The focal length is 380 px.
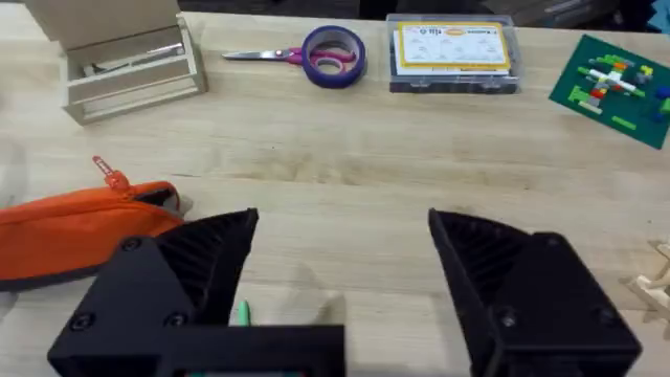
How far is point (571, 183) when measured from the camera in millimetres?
506

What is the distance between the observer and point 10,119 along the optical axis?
0.56m

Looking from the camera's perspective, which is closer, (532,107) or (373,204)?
(373,204)

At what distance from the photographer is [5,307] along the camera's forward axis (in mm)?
439

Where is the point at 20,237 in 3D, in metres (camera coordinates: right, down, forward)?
(-0.328, 0.056, 0.392)

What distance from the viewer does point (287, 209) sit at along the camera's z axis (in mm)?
492

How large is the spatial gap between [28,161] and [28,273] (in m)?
0.19

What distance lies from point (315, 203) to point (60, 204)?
0.28 meters

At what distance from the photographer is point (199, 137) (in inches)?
21.40

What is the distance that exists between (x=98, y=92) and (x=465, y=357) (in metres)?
0.60

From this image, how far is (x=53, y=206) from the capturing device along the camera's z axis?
389mm

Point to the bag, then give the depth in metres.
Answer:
[85, 226], 0.399 metres

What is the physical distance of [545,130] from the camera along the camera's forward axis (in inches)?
21.48

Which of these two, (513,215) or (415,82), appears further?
(415,82)

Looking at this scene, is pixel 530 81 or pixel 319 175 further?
pixel 530 81

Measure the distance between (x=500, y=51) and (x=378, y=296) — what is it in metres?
0.40

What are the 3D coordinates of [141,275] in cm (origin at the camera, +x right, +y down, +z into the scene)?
(-6.5, 3.1, 12.6)

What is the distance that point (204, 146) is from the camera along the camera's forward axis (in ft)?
1.76
